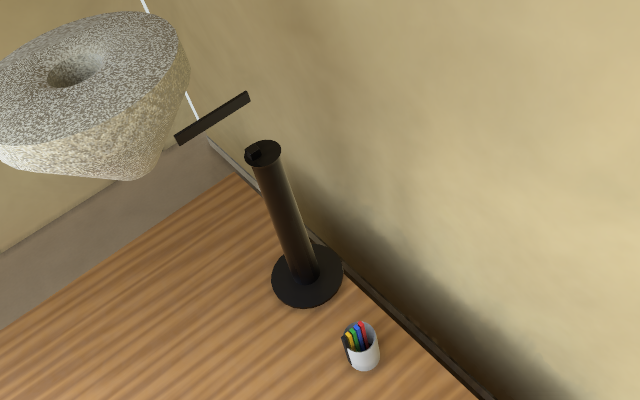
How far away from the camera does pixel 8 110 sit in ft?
2.658

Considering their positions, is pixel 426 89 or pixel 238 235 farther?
pixel 238 235

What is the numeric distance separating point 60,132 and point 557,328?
1.289m

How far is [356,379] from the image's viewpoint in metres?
1.489

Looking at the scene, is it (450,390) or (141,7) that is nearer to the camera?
(450,390)

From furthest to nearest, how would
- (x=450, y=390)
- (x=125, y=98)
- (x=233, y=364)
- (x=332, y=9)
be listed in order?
(x=233, y=364) > (x=450, y=390) > (x=332, y=9) > (x=125, y=98)

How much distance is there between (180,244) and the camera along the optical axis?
1942mm

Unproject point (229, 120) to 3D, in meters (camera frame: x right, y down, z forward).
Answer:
(-0.502, -0.441, 2.728)

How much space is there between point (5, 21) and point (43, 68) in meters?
2.069

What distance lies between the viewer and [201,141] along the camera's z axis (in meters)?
3.518

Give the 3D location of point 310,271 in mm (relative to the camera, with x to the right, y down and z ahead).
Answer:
(-32, 240, 1649)

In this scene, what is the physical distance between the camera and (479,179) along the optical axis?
1226 millimetres

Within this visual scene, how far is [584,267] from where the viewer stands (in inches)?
43.70

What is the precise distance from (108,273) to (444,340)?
1404 millimetres

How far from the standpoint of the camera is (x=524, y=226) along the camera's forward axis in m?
1.195

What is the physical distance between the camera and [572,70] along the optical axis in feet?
2.739

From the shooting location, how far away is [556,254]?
3.811ft

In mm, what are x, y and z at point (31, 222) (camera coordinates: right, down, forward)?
(-1858, 145, 3167)

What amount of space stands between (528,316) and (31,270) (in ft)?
9.368

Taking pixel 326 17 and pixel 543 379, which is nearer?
pixel 326 17

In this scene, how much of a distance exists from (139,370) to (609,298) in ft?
4.582

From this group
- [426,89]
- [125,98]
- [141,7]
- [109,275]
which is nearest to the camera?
[125,98]

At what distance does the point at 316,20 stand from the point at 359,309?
36.06 inches
